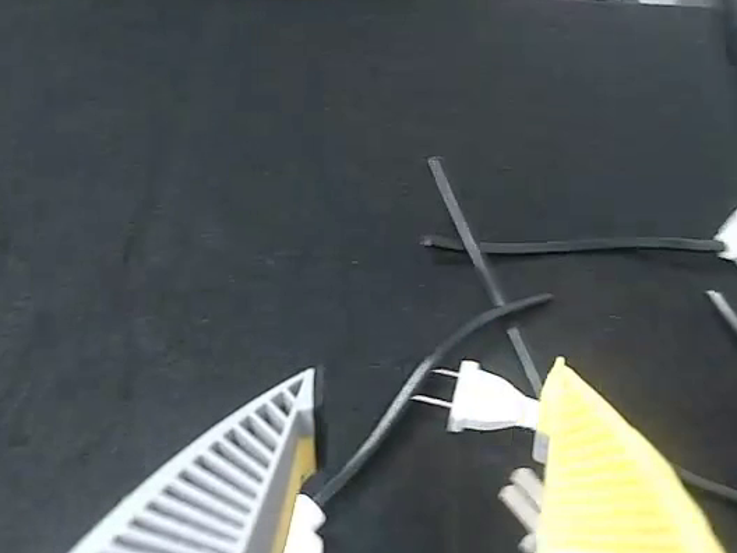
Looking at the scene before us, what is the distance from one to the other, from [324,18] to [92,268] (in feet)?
0.680

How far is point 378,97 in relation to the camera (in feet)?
1.087

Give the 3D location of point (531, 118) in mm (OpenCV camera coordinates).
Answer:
(83, -81, 328)

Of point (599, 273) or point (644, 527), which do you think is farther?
point (599, 273)

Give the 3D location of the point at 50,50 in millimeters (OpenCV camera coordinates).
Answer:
(-169, -120, 337)

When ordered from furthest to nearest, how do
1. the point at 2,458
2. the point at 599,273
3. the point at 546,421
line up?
the point at 599,273 → the point at 2,458 → the point at 546,421

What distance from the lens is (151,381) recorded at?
225mm

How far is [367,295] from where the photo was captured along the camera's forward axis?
254 millimetres

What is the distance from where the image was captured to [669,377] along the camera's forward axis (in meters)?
0.240

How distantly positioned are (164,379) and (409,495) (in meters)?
0.095

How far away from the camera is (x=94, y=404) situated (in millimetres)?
218

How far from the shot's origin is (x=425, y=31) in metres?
0.371

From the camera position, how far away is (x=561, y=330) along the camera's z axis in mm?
250

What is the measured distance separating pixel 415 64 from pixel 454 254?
0.135 meters

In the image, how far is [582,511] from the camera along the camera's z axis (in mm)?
84

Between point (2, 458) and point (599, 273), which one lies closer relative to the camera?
point (2, 458)

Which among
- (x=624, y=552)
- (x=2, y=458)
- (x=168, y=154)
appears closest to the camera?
(x=624, y=552)

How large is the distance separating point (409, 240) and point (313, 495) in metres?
0.115

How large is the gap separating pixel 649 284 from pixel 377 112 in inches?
6.01

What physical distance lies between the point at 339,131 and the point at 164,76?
0.328 ft

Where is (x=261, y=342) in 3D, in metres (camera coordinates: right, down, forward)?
(-0.040, 0.025, 0.238)

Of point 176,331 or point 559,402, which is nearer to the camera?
point 559,402

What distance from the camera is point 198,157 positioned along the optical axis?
296mm
